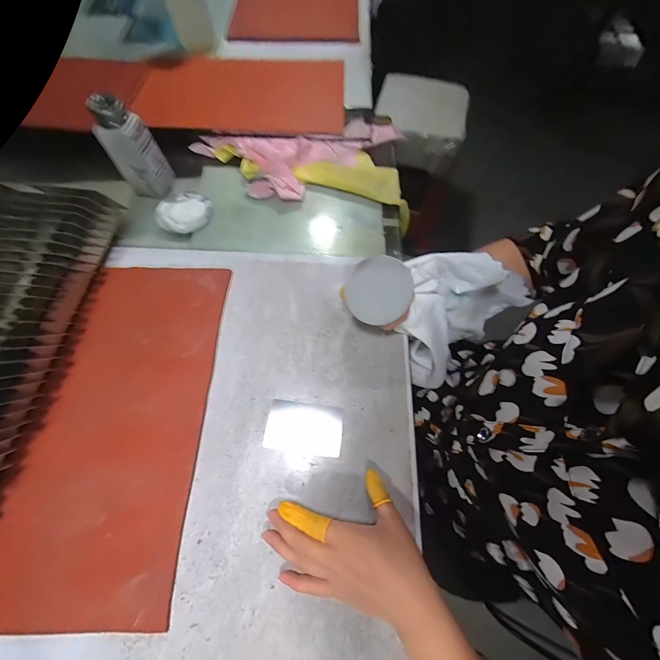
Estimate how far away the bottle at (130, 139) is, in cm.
42.7
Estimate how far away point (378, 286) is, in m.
0.326
